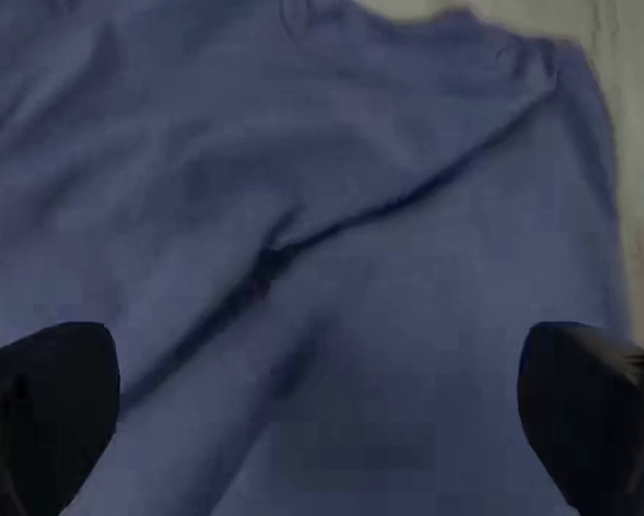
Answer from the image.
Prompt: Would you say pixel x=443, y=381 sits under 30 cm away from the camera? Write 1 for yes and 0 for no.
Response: 1

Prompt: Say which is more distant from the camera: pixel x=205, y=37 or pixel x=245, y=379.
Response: pixel x=205, y=37

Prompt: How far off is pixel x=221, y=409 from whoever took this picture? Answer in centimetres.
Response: 15.3

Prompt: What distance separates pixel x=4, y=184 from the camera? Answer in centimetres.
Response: 16.6

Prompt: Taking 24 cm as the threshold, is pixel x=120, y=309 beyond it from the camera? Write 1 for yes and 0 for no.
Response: 0

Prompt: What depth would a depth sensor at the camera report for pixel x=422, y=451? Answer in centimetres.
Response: 15.0

